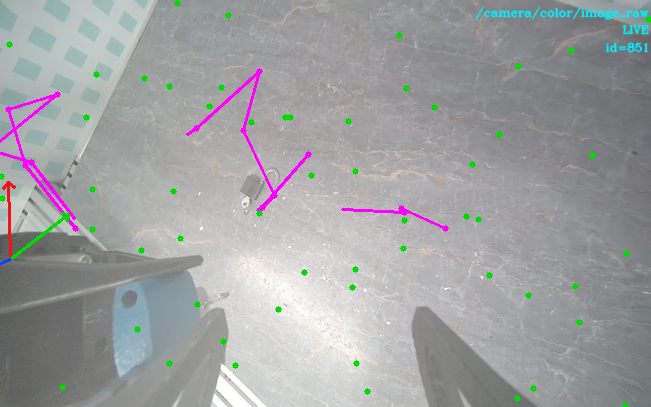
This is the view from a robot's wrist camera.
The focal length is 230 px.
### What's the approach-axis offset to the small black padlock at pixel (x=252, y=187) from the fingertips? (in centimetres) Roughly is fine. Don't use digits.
Twenty-nine centimetres.

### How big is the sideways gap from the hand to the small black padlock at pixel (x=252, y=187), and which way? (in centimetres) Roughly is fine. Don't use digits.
Left by eleven centimetres.

